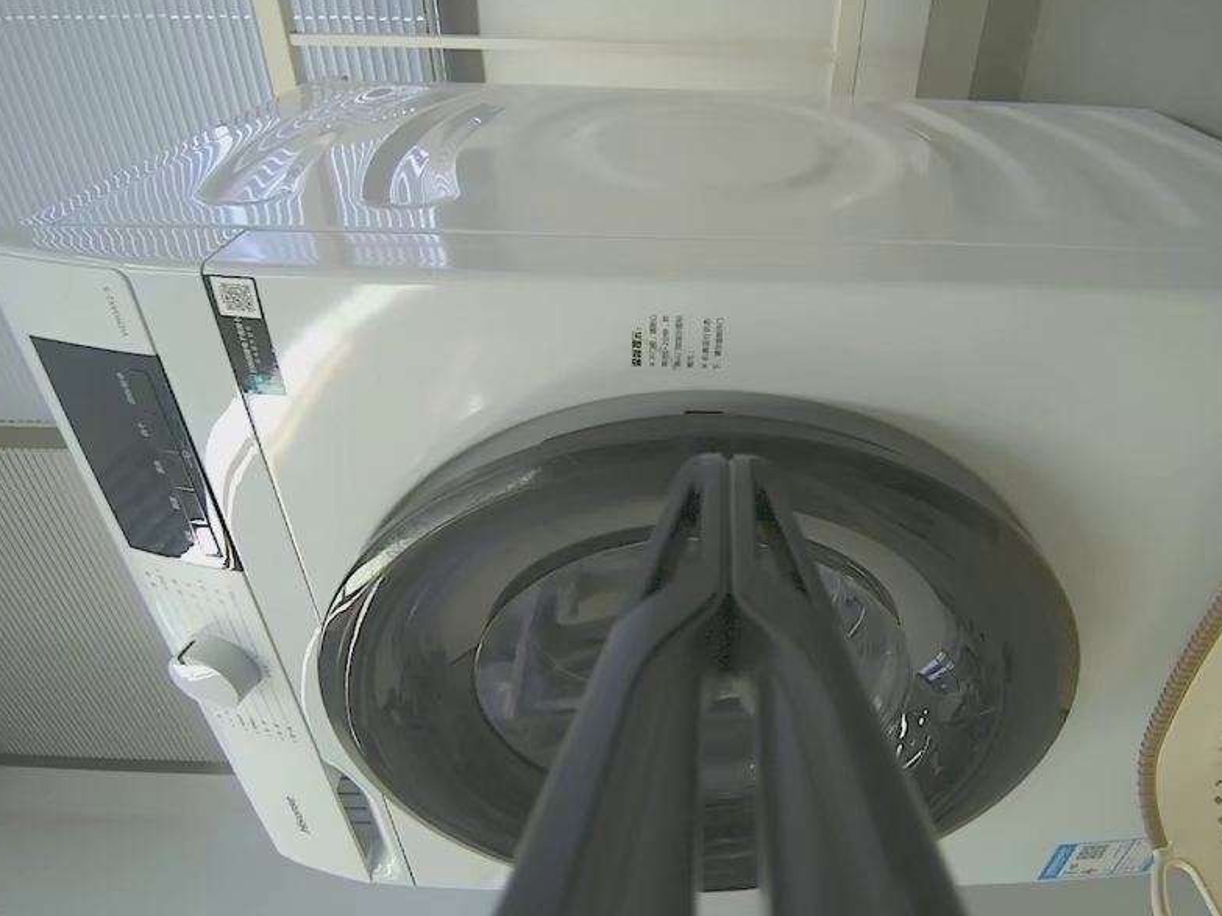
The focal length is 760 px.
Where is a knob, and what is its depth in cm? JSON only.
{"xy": [216, 671], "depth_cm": 48.4}
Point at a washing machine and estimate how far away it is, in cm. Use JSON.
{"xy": [1083, 359], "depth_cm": 38.1}
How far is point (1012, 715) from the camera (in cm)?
46.2
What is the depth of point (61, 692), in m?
1.669
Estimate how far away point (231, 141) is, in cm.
51.9
